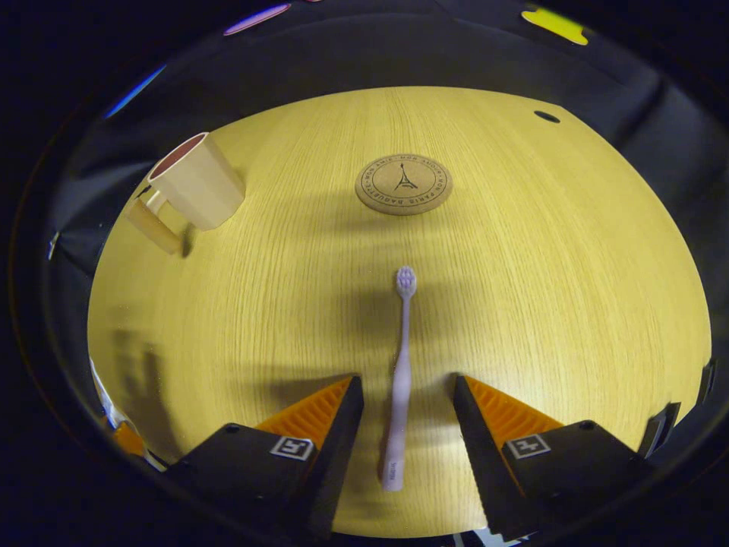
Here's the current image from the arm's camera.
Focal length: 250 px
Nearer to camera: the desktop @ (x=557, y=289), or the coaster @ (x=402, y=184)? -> Pretty sure it's the desktop.
